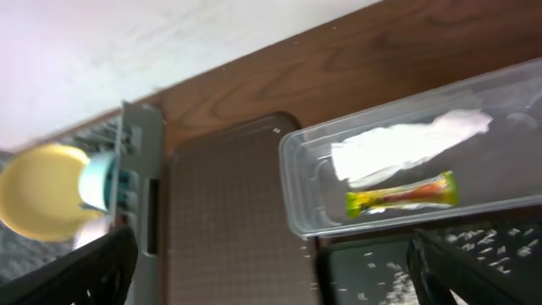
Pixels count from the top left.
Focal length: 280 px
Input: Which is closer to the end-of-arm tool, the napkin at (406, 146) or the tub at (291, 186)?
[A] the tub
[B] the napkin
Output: A
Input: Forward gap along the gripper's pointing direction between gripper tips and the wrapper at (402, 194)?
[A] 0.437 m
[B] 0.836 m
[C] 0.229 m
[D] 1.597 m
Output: C
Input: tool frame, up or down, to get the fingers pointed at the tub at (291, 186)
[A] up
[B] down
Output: B
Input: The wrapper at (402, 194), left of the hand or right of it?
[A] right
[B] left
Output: A
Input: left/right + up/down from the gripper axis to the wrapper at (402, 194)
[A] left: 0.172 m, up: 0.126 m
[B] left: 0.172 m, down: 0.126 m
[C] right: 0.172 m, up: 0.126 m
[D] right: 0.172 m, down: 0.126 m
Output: D
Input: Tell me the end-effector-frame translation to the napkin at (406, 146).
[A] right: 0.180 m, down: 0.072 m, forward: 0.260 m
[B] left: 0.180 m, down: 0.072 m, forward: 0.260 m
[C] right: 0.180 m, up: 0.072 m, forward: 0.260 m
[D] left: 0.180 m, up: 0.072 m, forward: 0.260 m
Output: A
